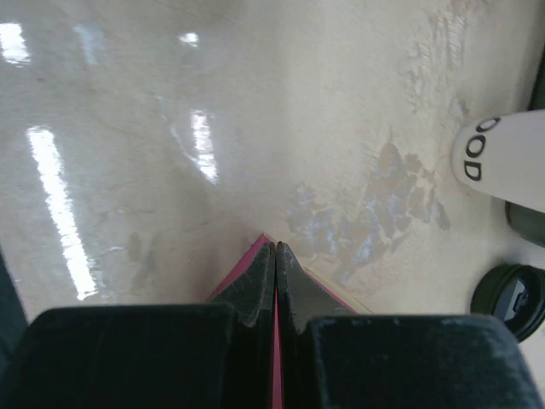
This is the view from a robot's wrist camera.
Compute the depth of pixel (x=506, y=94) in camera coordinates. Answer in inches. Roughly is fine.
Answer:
12
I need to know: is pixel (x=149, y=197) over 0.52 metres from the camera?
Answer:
no
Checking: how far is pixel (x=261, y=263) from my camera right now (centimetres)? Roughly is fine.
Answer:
11
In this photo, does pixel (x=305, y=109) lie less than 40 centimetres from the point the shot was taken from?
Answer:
yes
